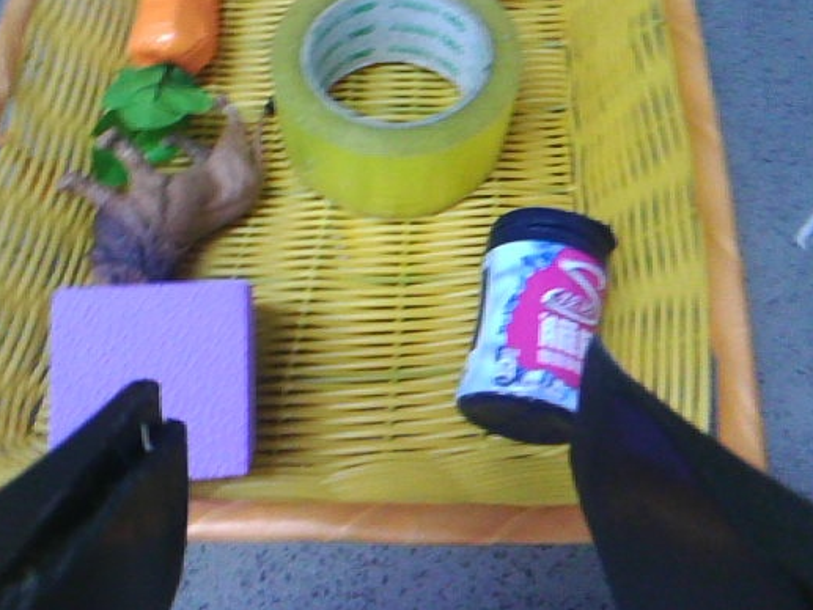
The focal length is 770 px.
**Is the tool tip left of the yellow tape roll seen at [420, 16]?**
Yep

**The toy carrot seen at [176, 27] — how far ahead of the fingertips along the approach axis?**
That'd be 27.5 centimetres.

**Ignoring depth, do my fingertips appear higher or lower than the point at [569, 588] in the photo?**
The fingertips are higher in the photo.

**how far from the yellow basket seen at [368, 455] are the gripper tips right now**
Approximately 18.5 centimetres.

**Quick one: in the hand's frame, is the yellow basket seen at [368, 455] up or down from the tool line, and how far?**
Go 11.5 centimetres down.

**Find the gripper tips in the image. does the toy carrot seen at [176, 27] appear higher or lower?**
In the image, the toy carrot seen at [176, 27] appears higher than the gripper tips.

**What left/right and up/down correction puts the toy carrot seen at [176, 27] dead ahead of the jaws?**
Roughly 9.0 centimetres left and 2.6 centimetres up.

